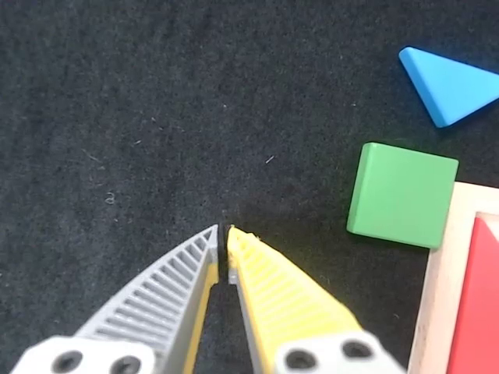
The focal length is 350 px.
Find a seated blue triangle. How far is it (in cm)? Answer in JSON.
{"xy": [454, 89], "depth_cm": 13.8}
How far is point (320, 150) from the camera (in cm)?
14.4
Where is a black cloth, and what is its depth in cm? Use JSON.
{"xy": [161, 121], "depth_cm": 14.2}
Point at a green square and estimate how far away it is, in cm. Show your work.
Position in the image: (402, 190)
Opposite edges: (355, 186), (449, 205)
Apparent size = √((449 − 355)² + (205 − 186)²) = 96 px
True size ≈ 3.5 cm
Distance = focal length × true size / apparent size = 350 × 3.5 / 96 = 12.8 cm
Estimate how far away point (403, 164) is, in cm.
13.5
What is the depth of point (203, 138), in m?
0.143
